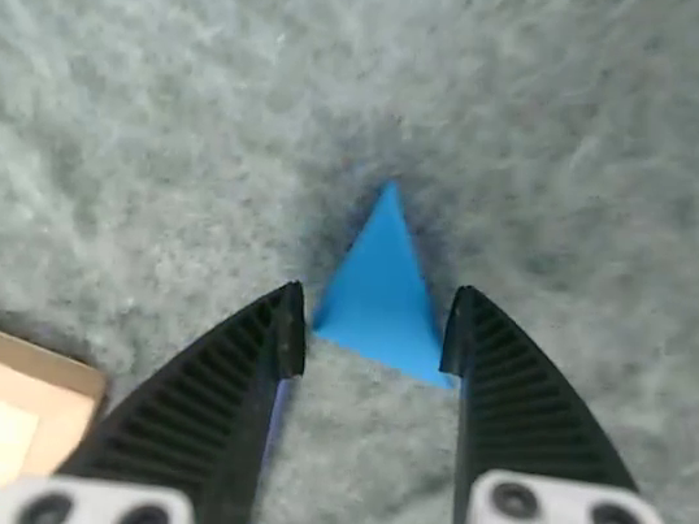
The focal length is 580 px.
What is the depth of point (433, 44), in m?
0.11
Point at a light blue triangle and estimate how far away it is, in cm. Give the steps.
Location: (378, 284)
Edge pixels: (317, 310), (424, 283)
Size in pixels = √((424 − 317)² + (310 − 283)²) = 110 px
Real size ≈ 2.3 cm
Depth = focal length × real size ÷ size in pixels = 580 × 2.3 ÷ 110 = 12.1 cm
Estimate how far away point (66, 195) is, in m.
0.12
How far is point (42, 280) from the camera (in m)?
0.13
